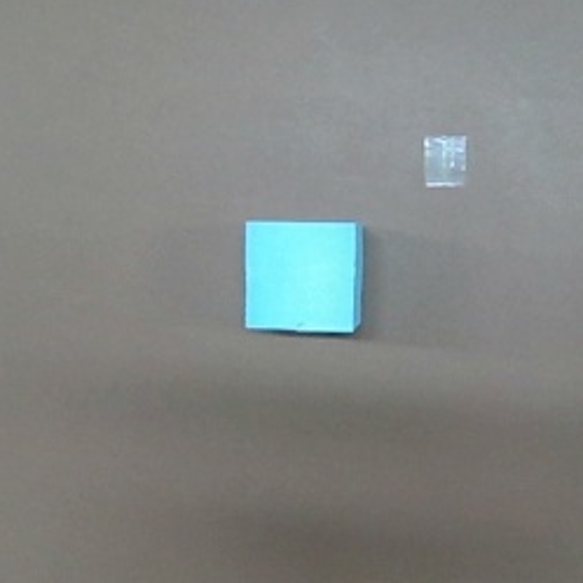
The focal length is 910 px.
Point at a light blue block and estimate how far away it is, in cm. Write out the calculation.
Pixel: (300, 261)
Edges: (247, 276), (362, 279)
Span in pixels = √((362 - 247)² + (279 - 276)²) = 115 px
Physical span ≈ 6.9 cm
Distance = focal length × physical span / span in pixels = 910 × 6.9 / 115 = 54.6 cm
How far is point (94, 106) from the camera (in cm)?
56.2
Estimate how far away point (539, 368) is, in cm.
55.5
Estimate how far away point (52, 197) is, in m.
0.57
